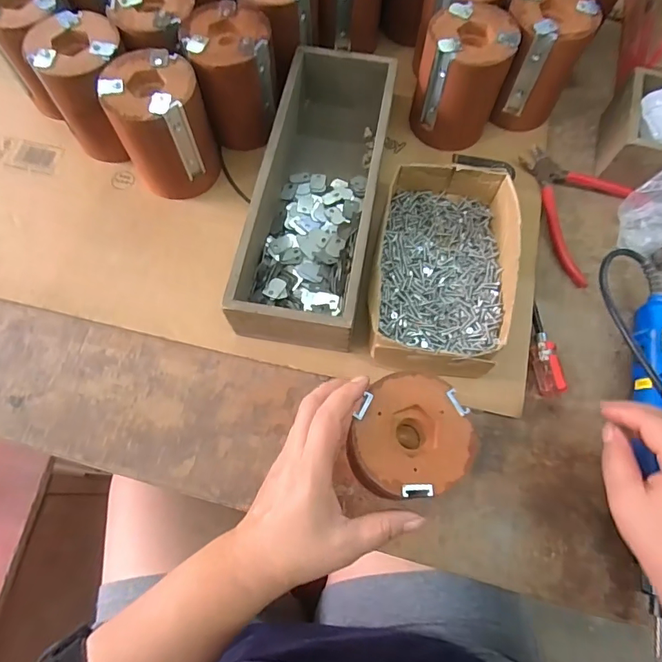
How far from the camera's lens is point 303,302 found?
1.246ft

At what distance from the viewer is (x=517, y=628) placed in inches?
15.64

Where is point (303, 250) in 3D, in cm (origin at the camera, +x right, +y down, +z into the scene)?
(-2.5, -7.3, 40.9)

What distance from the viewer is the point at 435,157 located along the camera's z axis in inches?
18.48

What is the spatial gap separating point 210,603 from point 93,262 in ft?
1.027

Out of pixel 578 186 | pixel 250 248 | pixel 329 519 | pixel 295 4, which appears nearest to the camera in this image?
pixel 329 519

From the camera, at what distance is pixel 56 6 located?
1.309 ft

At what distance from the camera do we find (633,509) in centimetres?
28.1

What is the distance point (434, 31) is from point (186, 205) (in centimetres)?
27.7

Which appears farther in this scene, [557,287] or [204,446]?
[557,287]

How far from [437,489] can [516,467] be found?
134 mm

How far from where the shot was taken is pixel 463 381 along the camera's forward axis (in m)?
0.385

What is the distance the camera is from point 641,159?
42.3 centimetres

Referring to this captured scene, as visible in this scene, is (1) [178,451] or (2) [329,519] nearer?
(2) [329,519]

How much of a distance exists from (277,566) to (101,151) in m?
0.414

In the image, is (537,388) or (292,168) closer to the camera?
(537,388)

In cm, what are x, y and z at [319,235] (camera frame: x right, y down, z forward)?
(-1.0, -8.8, 41.5)

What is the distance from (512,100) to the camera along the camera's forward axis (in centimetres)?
45.4

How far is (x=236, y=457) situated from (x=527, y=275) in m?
0.308

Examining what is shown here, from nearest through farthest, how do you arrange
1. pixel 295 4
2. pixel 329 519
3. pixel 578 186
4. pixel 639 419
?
1. pixel 329 519
2. pixel 639 419
3. pixel 295 4
4. pixel 578 186

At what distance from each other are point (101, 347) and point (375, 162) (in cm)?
29.4

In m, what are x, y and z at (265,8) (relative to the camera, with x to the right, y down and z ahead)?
(-0.058, -0.286, 0.401)

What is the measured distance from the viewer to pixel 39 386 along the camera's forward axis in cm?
39.4
